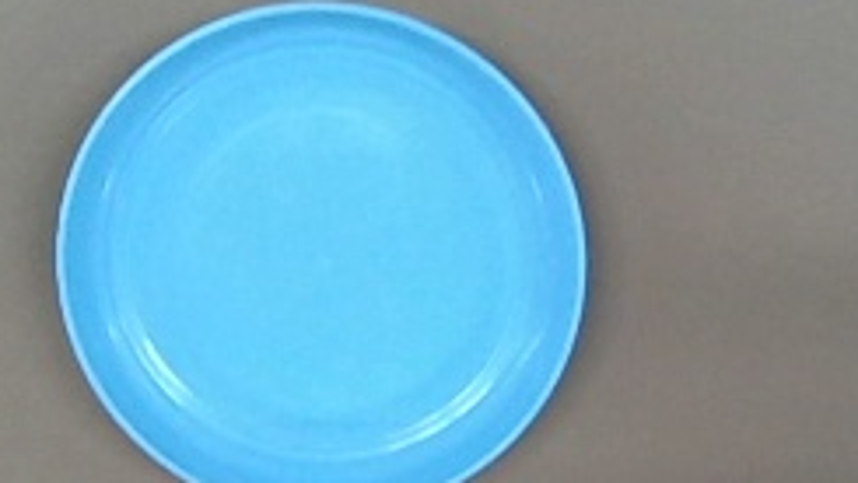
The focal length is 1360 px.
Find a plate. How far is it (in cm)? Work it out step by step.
Pixel: (320, 222)
Endpoints: (57, 259), (583, 259)
Span in the image = 583 - 57 = 526 px
Real span ≈ 19.7 cm
Depth = focal length × real span / span in the image = 1360 × 19.7 / 526 = 50.9 cm
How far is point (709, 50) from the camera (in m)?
0.507
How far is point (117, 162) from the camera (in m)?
0.502
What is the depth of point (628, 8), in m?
0.502
